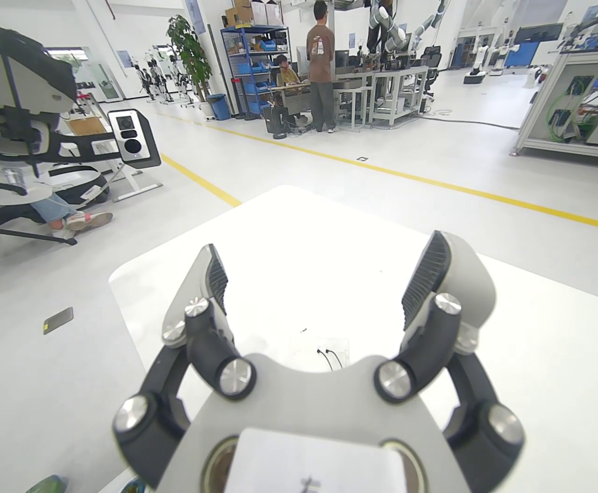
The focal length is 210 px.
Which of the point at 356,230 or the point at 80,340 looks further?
the point at 80,340

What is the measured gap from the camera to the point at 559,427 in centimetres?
25.3

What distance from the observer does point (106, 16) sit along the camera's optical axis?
4.60 metres

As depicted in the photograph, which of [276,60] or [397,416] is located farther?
[276,60]

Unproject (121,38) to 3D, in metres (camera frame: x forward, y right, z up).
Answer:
(4.896, -4.616, 4.542)

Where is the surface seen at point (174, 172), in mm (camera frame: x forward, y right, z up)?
(2767, -1904, 779)

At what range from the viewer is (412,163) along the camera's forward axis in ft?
8.22

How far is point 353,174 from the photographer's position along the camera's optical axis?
7.813 feet

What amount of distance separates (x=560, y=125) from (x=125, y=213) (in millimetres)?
4452

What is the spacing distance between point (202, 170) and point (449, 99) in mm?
5115

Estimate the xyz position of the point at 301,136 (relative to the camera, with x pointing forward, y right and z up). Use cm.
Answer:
(369.0, -28.1, 167.1)

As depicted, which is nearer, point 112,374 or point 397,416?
point 397,416

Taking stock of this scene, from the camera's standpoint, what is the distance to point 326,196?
206.4cm

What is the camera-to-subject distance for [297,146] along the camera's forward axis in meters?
3.30

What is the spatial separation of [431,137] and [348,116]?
158.6cm

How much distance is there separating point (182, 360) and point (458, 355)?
0.10 metres

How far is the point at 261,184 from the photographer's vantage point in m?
2.34

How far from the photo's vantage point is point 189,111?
5.44 meters

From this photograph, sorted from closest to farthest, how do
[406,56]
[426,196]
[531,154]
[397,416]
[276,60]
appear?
1. [397,416]
2. [426,196]
3. [531,154]
4. [406,56]
5. [276,60]

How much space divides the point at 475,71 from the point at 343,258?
23.418 feet

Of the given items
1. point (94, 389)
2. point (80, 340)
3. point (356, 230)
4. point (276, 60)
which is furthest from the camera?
point (276, 60)

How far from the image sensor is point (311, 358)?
1.105ft

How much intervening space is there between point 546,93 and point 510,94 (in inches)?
127.96
